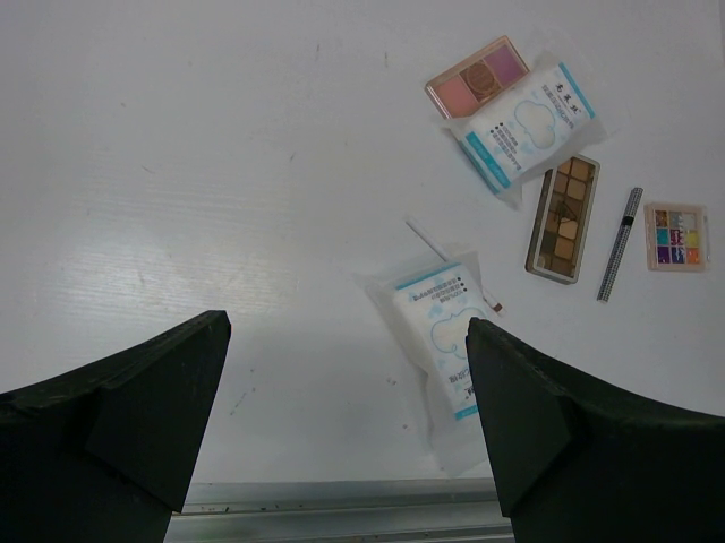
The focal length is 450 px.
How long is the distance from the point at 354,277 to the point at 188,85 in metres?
0.213

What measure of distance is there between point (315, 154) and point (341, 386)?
0.659ft

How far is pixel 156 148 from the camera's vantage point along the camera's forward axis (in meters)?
0.358

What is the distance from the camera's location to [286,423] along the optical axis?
0.360m

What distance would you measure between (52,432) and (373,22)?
439mm

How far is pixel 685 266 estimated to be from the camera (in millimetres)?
465

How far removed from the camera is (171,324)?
34.8 centimetres

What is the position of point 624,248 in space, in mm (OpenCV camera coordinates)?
(269, -28, 452)

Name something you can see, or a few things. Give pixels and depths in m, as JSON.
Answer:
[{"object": "pink compact", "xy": [476, 77], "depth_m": 0.426}, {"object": "white-and-blue sachet", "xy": [523, 123], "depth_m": 0.395}, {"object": "metal rail", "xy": [341, 498], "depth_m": 0.368}, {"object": "thin grey pencil", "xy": [620, 243], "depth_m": 0.447}, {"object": "multicoloured palette", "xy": [675, 235], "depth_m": 0.466}, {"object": "brown palette", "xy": [563, 217], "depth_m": 0.434}]

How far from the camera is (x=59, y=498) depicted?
0.068m

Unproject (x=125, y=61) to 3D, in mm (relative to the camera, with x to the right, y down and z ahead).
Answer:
(-194, -175, 360)

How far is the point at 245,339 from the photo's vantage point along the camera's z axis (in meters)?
0.359

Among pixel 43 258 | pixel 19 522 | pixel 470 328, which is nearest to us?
pixel 19 522

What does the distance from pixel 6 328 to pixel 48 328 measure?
27 mm

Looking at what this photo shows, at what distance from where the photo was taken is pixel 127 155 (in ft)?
1.157

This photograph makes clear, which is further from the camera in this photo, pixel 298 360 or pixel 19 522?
pixel 298 360

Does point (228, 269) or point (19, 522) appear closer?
point (19, 522)

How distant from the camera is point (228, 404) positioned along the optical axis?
352 mm
